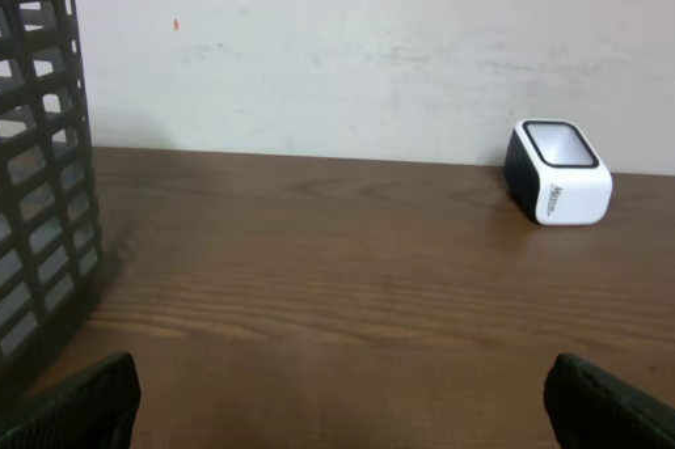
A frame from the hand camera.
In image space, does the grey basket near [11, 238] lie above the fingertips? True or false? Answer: true
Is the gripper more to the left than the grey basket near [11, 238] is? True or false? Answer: false
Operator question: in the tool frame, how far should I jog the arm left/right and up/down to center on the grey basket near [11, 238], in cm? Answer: left by 17.7 and down by 3.4
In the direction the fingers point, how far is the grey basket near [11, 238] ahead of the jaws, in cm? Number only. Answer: 12.8
